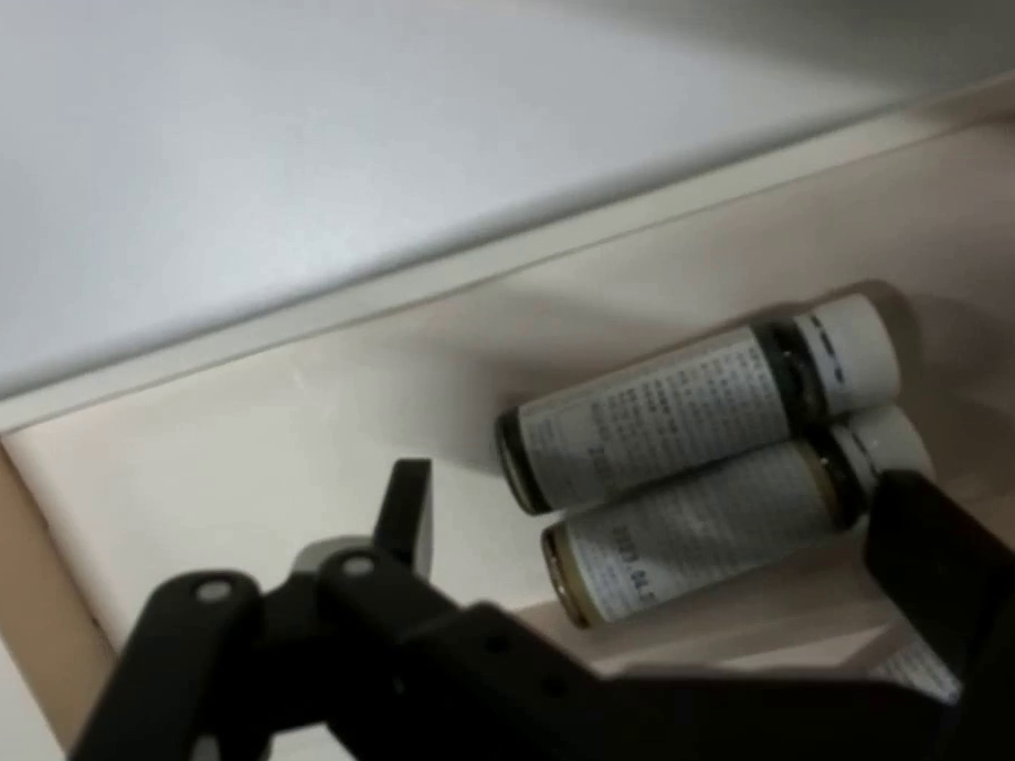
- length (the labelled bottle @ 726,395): 7.9 centimetres
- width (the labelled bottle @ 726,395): 2.4 centimetres
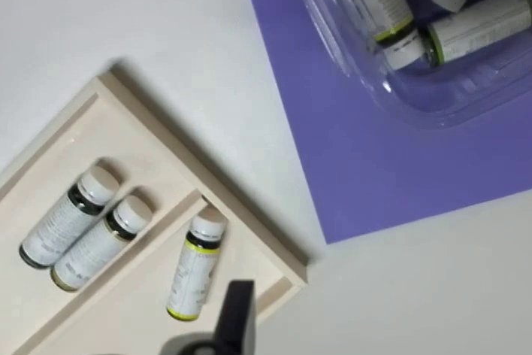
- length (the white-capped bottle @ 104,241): 8.2 centimetres
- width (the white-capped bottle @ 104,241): 2.3 centimetres
